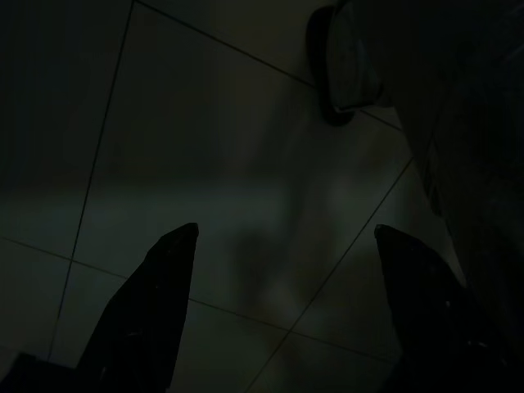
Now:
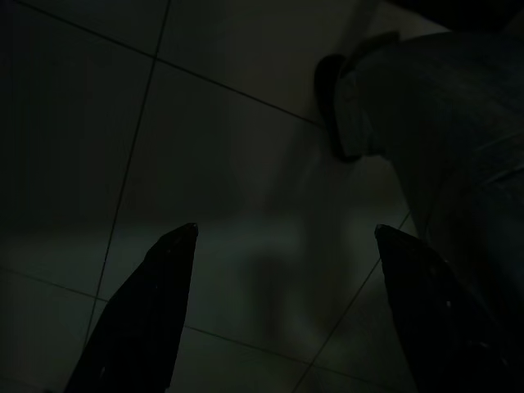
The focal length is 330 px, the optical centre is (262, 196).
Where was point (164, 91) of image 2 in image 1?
[144, 38]
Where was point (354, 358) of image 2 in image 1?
[333, 325]
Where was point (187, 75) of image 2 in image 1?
[169, 21]
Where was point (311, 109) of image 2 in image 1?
[301, 66]
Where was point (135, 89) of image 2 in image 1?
[111, 34]
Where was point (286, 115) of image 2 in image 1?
[275, 72]
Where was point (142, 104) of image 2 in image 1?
[119, 52]
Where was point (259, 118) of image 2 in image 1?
[245, 73]
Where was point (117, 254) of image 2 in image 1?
[93, 215]
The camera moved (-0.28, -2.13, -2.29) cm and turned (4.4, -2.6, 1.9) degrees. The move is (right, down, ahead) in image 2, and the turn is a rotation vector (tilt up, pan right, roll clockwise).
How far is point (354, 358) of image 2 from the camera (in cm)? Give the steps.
In image 1: (333, 325)
Lens distortion: small
Without the rotation = (333, 325) rotated by (-4.4, 2.6, -1.9) degrees = (356, 354)
Parallax in y = 354 - 358 = -4 px, too small to triangulate
Depth ≈ 78.8 cm
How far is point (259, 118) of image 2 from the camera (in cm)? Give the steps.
In image 1: (245, 73)
Lens distortion: small
Without the rotation = (245, 73) rotated by (-4.4, 2.6, -1.9) degrees = (257, 102)
Parallax in y = 102 - 118 = -16 px
Pixels from centre = 102 - 196 = -94 px
Depth = (focal length · move down - pixels from centre · move ahead) / parallax = (330 · (-2.13) - (-94) · (-2.29)) / (-16) = (-702.9 - 215.26) / (-16) = -918.16 / (-16) = 57.4 cm
